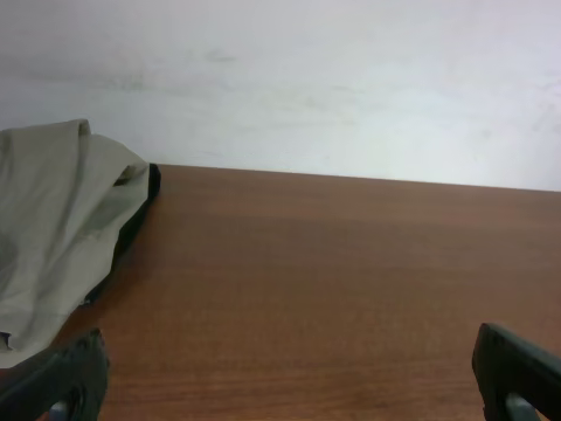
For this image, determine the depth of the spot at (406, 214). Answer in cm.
55.2 cm
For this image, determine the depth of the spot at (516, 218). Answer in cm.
58.0 cm
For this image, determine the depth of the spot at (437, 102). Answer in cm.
59.8 cm
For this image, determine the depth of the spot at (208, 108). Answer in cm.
57.6 cm
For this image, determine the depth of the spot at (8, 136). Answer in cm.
38.7 cm
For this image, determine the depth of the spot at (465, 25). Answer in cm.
54.7 cm
